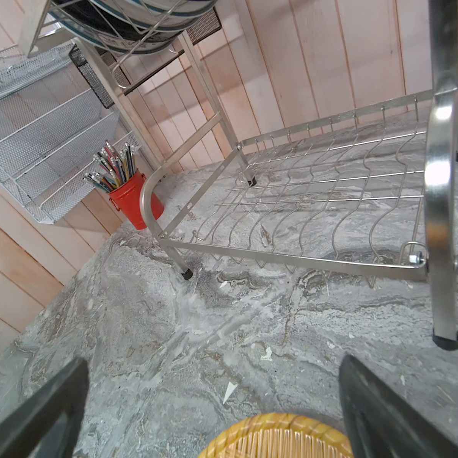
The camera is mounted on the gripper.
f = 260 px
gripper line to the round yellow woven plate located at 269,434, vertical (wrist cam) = Down: 13 centimeters.
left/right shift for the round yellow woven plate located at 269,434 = Right: 4 centimeters.
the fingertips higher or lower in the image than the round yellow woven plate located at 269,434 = Higher.
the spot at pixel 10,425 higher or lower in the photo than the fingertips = Lower.
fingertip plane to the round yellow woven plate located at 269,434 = 4 centimeters.
